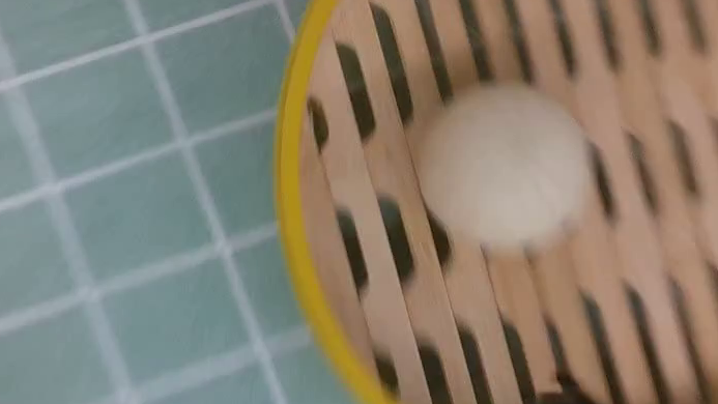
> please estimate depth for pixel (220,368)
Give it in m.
0.308 meters.
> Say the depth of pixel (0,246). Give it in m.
0.306 meters.
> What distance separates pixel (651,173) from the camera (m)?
0.287 meters.
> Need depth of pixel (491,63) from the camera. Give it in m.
0.283 meters.
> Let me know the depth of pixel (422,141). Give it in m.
0.274 meters.
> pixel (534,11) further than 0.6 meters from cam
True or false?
False.
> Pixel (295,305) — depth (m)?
0.309 meters.
